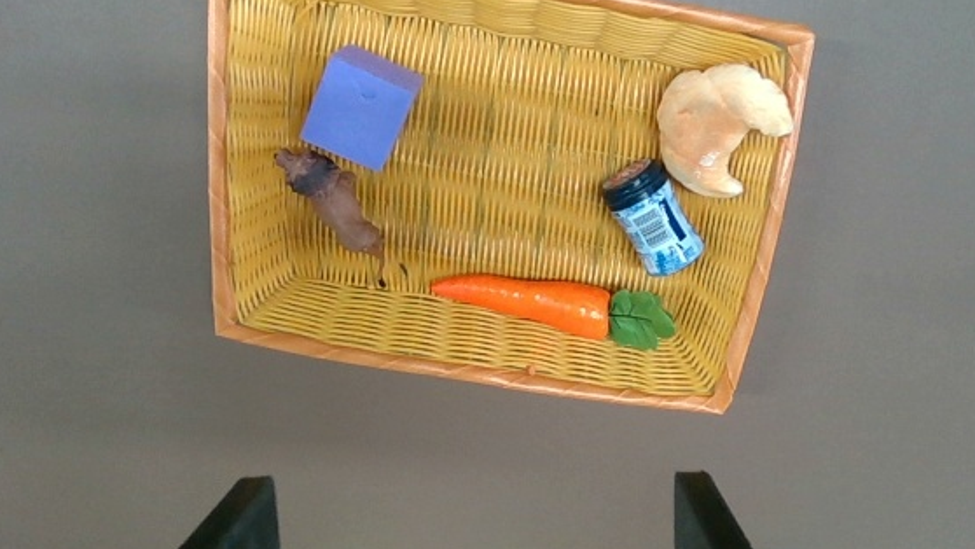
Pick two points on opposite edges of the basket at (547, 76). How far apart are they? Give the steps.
Real size ≈ 39.1 cm
Opposite edges: (211, 133), (778, 226)
Size in the image = √((778 − 211)² + (226 − 133)²) = 575 px
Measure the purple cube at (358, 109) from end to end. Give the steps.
Real size ≈ 7.3 cm
Opposite edges: (340, 154), (381, 58)
Size in the image = √((381 − 340)² + (154 − 58)²) = 104 px
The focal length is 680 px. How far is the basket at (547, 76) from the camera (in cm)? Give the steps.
Depth = focal length × real size / size in the image = 680 × 39.1 / 575 = 46.2 cm
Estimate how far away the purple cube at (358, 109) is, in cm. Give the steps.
Depth = focal length × real size / size in the image = 680 × 7.3 / 104 = 47.7 cm
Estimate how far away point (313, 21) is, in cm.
48.6
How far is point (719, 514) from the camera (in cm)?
12.7
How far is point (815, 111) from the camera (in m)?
0.506
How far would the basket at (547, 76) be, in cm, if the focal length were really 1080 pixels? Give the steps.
Depth = focal length × real size / size in the image = 1080 × 39.1 / 575 = 73.4 cm
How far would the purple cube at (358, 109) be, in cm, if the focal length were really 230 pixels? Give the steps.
Depth = focal length × real size / size in the image = 230 × 7.3 / 104 = 16.1 cm
